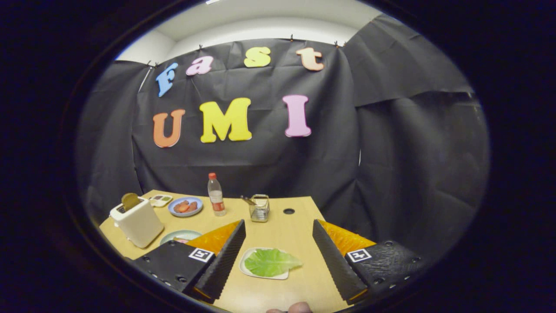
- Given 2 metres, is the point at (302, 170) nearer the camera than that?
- yep
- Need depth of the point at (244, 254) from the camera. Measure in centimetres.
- roughly 32.7 centimetres
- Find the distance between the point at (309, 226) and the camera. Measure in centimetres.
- roughly 49.5 centimetres
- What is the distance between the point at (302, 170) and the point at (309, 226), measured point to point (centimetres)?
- roughly 46.8 centimetres
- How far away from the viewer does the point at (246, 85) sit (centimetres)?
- roughly 79.0 centimetres
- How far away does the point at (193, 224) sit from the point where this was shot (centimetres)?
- roughly 45.0 centimetres
